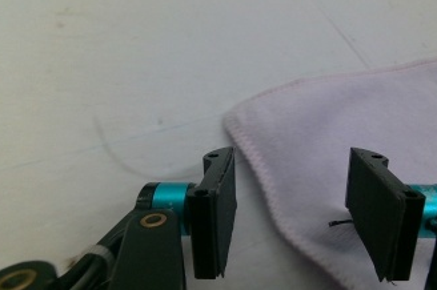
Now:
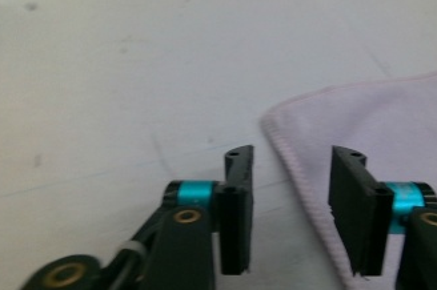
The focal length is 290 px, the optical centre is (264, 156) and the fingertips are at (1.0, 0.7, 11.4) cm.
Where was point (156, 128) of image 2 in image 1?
[98, 110]
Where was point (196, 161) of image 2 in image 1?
[144, 145]
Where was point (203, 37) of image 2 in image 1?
[153, 12]
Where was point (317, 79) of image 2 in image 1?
[283, 63]
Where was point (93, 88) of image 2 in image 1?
[24, 67]
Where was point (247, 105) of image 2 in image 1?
[201, 85]
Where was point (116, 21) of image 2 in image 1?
out of view
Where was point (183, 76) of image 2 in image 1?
[129, 53]
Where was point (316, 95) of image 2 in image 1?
[283, 88]
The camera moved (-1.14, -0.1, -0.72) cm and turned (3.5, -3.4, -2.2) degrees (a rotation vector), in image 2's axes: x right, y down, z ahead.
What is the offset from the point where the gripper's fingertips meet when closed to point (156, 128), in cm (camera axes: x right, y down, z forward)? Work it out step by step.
Same point in image 1: (98, 110)
Lens distortion: small
Corrected for the turn = (98, 110) rotated by (-3.5, 3.4, 2.2) degrees = (123, 123)
Parallax in x = 123 − 156 = -33 px
Pixels from centre = 123 − 264 = -141 px
Depth = (focal length × move right − pixels from centre × move ahead) ÷ parallax = (290 × (-1.14) − (-141) × (-0.72)) ÷ (-33) = (-330.6 − 101.52) ÷ (-33) = -432.12 ÷ (-33) = 13.1 cm
Right of the camera = (x − centre x) × depth ÷ focal length = (156 − 264) × 13.1 ÷ 290 = -4.9 cm
Down from the camera = (y − centre y) × depth ÷ focal length = (128 − 156) × 13.1 ÷ 290 = -1.3 cm
From the fingertips = (right, down, depth) − fingertips = (-4.9, -1.3, 13.1) − (1.0, 0.7, 11.4) = (-5.9, -2.0, 1.7) cm
Is that point where the fingertips would close? no
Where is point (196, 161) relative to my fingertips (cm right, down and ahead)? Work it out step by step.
Same point in image 1: (144, 145)
Lens distortion: small
Corrected for the turn = (144, 145) rotated by (-3.5, 3.4, 2.2) degrees = (164, 159)
Parallax in x = 164 − 196 = -32 px
Pixels from centre = 164 − 264 = -100 px
Depth = (focal length × move right − pixels from centre × move ahead) ÷ parallax = (290 × (-1.14) − (-100) × (-0.72)) ÷ (-32) = (-330.6 − 72) ÷ (-32) = -402.6 ÷ (-32) = 12.6 cm
Right of the camera = (x − centre x) × depth ÷ focal length = (196 − 264) × 12.6 ÷ 290 = -3.0 cm
Down from the camera = (y − centre y) × depth ÷ focal length = (161 − 156) × 12.6 ÷ 290 = 0.2 cm
From the fingertips = (right, down, depth) − fingertips = (-3.0, 0.2, 12.6) − (1.0, 0.7, 11.4) = (-4.0, -0.5, 1.2) cm
Is that point where the fingertips would close? maybe
